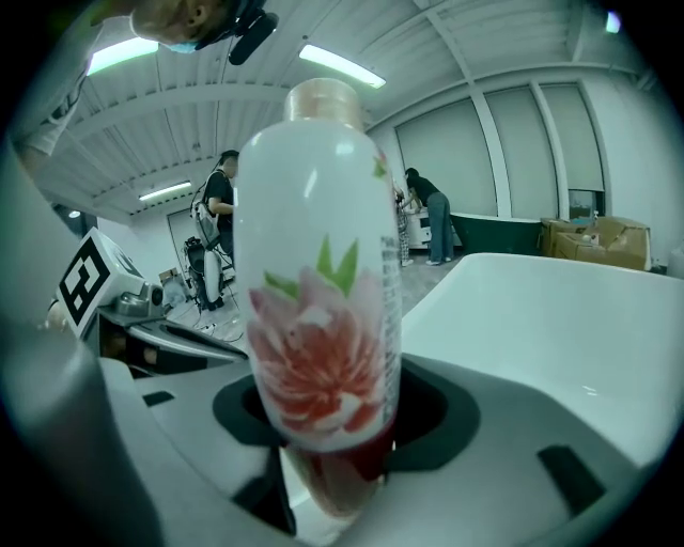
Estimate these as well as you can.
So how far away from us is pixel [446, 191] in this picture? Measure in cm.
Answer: 254.2
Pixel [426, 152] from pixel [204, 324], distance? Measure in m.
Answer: 4.932
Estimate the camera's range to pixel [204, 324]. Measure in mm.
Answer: 2015
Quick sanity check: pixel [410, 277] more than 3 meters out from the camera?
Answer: Nope.
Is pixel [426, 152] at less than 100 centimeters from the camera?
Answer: Nope.
